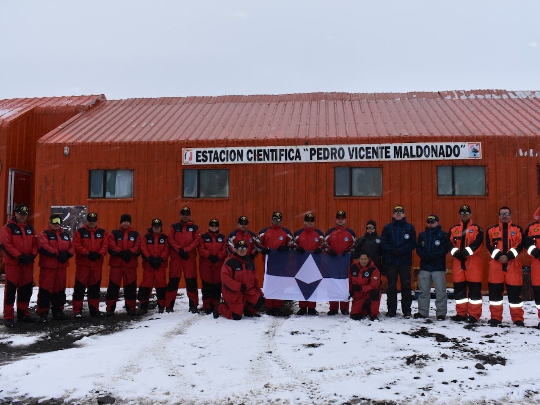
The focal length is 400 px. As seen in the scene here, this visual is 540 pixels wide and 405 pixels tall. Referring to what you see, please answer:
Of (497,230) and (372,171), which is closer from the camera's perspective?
(497,230)

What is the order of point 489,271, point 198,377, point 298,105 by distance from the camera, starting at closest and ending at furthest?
1. point 198,377
2. point 489,271
3. point 298,105

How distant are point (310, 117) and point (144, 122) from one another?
506cm

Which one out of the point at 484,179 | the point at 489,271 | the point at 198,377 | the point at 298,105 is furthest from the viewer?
the point at 298,105

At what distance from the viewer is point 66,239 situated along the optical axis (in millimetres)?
7389

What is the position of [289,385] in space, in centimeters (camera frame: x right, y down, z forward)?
(20, 187, 411)

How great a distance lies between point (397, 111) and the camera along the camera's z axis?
39.3 ft

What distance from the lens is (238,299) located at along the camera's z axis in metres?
6.96

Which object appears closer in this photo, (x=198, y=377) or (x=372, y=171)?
(x=198, y=377)

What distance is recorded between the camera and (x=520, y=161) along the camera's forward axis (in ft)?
32.4

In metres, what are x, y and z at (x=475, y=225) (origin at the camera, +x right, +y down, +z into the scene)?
(3.52, 0.39, 6.80)

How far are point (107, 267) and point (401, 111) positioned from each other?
9.50 m

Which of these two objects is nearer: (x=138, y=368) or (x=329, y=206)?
(x=138, y=368)

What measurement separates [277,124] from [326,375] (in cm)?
833

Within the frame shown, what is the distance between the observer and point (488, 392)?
387cm

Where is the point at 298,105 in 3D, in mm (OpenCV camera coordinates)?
(929, -3183, 13128)

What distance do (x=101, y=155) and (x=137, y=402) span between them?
8.78 metres

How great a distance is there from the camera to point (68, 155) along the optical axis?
1131 cm

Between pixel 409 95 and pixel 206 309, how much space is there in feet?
32.0

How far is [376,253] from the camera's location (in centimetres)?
739

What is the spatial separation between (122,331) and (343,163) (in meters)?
6.57

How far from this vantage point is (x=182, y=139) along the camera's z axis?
11.0 meters

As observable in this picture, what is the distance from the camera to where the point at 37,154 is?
450 inches
